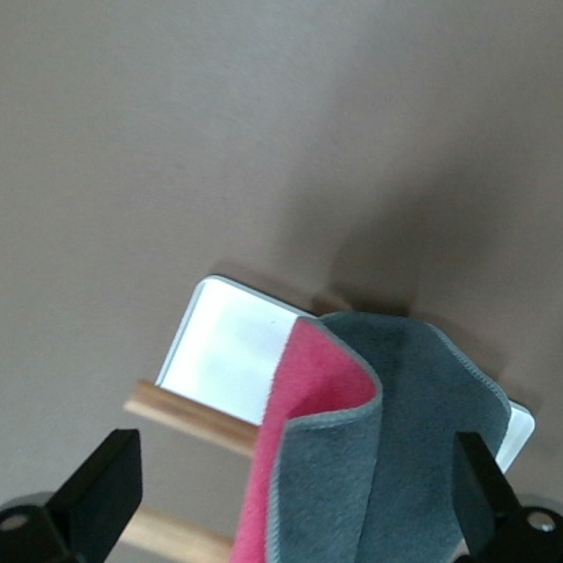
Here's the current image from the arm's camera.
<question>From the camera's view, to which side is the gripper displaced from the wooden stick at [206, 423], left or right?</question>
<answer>Right.</answer>
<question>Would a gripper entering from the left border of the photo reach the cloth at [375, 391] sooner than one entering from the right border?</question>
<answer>No.</answer>
